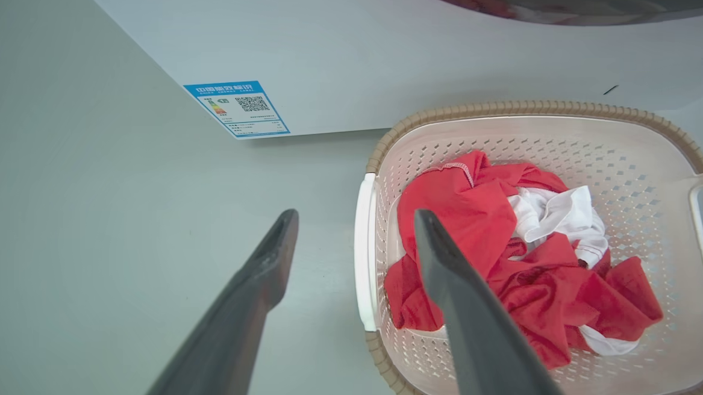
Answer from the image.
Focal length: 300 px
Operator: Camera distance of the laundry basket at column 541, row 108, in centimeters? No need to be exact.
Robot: I'd estimate 24 cm.
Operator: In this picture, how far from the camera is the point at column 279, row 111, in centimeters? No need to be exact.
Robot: Close to 32 cm.
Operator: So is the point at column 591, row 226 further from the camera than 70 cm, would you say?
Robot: no
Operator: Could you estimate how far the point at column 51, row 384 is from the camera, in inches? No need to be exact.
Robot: The point at column 51, row 384 sits about 13 in away.
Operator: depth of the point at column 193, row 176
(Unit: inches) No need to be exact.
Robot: Approximately 16 in.
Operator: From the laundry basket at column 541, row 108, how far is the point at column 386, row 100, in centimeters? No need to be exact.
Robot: Best guess: 14 cm.
